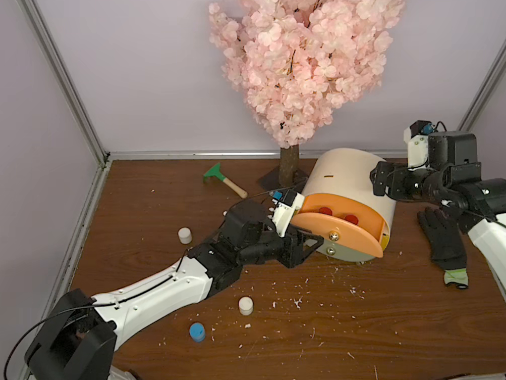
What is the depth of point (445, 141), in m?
0.557
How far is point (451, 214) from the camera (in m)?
0.525
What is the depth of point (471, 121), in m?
1.114
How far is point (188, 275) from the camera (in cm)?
56.5
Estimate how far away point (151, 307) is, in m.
0.498
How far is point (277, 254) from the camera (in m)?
0.696
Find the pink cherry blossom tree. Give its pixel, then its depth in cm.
(300, 43), 66.5 cm
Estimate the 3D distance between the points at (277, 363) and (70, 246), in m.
0.680
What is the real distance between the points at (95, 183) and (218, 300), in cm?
62.6
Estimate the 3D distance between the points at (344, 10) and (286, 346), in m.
0.711
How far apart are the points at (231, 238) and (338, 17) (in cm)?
42.9
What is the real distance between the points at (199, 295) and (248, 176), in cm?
61.5
